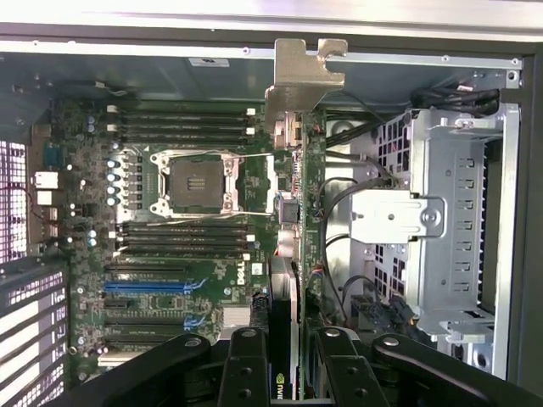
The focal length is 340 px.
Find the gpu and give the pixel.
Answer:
(306, 212)

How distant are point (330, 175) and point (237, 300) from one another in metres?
0.178

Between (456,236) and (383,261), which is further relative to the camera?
(383,261)

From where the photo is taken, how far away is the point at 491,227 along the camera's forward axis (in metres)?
0.300

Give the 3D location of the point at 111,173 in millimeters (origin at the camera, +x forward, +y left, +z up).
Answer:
(367, 176, 38)

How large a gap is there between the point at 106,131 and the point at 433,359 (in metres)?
0.377

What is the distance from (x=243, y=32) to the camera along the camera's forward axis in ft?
0.723

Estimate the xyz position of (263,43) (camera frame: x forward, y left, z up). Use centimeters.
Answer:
(22.2, 0.5, 11.0)

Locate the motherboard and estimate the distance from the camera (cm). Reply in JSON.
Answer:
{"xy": [187, 221], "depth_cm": 37.1}

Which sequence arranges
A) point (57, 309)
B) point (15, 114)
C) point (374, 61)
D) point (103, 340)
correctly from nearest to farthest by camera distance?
point (374, 61), point (15, 114), point (57, 309), point (103, 340)

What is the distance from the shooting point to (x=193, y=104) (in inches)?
14.42

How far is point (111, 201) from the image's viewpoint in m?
0.364

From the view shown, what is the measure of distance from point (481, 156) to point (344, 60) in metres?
0.169

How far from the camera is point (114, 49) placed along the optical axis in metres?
0.219

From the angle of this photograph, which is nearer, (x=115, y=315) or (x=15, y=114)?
(x=15, y=114)

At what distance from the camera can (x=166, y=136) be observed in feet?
1.206

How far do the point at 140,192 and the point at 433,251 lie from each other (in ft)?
1.002

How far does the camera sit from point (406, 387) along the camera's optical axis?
3.65 inches

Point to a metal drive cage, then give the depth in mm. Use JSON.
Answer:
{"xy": [458, 221], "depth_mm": 303}

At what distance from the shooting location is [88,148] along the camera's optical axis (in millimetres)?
366
